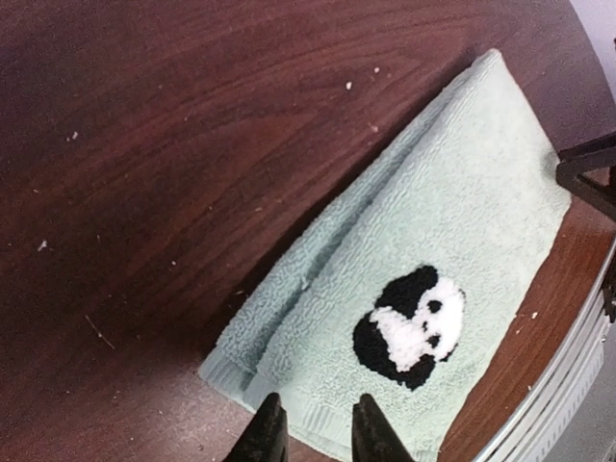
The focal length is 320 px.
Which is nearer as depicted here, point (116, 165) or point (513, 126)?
point (116, 165)

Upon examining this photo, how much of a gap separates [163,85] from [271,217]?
3.01 inches

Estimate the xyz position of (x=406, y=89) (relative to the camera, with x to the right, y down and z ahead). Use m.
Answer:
(0.050, -0.084, 0.163)

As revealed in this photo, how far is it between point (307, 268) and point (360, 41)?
0.406 ft

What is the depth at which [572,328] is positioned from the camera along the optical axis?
24.4 cm

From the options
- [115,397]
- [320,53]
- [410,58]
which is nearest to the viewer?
[115,397]

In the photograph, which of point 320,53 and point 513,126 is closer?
point 320,53

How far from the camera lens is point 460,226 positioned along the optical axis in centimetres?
15.8

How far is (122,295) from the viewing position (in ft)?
0.379

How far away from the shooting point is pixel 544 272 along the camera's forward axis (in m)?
0.216

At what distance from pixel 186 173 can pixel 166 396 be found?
3.82 inches

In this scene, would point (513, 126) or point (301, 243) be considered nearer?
point (301, 243)

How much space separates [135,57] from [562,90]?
35.6 centimetres

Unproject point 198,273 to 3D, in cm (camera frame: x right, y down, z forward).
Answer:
(-4.8, 1.4, 12.7)

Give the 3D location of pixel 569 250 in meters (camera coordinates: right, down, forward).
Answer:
(0.231, 0.009, 0.234)

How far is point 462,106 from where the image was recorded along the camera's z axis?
0.514 feet

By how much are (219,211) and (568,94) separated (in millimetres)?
348

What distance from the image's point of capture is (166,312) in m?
0.122

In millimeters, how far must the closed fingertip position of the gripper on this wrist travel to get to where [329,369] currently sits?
38

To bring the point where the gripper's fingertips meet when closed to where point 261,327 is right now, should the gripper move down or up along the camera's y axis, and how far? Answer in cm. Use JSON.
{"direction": "up", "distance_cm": 1.8}

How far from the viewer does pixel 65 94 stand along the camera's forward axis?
0.102 meters

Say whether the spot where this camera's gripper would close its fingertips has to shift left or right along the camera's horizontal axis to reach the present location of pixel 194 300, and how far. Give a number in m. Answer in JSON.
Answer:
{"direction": "left", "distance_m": 0.051}

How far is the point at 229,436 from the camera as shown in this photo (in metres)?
0.132

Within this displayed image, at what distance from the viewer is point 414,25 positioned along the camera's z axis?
0.166m

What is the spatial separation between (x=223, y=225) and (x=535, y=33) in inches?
13.16

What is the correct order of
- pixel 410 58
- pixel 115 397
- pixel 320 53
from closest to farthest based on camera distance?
1. pixel 115 397
2. pixel 320 53
3. pixel 410 58

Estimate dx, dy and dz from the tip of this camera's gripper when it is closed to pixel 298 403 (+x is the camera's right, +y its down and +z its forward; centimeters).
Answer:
(-0.8, 1.6, 3.2)
